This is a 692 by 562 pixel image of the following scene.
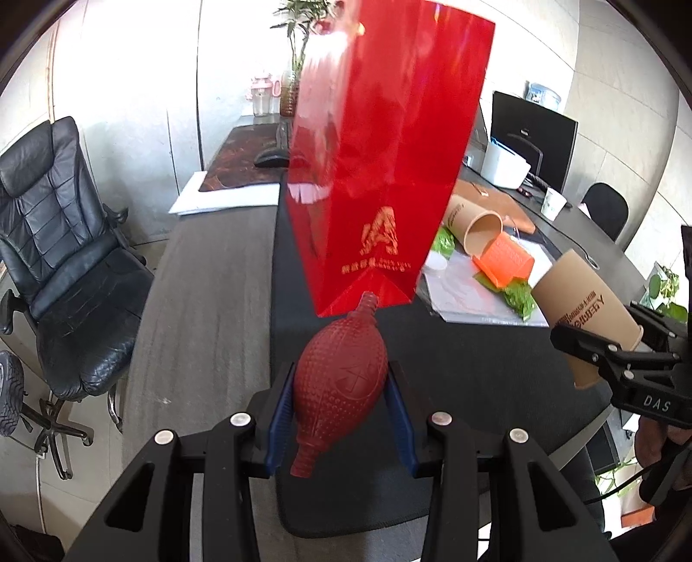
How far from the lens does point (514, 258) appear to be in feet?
0.946

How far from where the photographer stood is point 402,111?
0.136 meters

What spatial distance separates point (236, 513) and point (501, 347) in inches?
11.51

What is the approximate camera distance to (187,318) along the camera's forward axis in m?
0.243

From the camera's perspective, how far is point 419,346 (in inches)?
9.72

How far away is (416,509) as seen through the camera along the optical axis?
14.6cm

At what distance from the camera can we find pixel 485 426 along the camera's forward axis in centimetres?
19.3

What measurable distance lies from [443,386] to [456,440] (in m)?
0.172

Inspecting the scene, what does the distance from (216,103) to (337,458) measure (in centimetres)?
151.7

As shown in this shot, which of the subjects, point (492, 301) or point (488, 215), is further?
point (488, 215)

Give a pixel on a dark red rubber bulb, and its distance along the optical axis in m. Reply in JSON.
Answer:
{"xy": [342, 380], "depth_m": 0.092}

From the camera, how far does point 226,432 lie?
67 millimetres

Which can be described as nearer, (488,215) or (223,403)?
(223,403)

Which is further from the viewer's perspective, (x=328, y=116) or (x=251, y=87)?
(x=251, y=87)

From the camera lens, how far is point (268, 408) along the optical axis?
80mm

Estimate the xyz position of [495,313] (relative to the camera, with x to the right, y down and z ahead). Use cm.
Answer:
(18.7, 1.7, 28.2)

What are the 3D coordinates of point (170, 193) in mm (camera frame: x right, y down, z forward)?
(-1026, -637, 1271)

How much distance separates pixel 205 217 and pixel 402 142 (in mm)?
341

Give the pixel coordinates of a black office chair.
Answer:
(56, 242)

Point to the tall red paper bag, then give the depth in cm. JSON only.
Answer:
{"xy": [380, 181], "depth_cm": 17.5}
